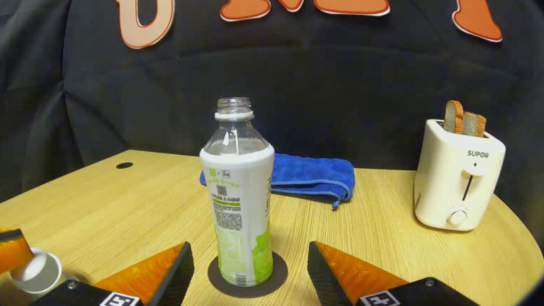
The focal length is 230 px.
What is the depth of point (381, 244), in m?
0.24
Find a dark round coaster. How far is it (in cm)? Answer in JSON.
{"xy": [247, 292], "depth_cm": 19.2}
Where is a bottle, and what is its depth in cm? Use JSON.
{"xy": [237, 152], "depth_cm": 15.0}
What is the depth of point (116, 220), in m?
0.33
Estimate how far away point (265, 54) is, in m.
0.48
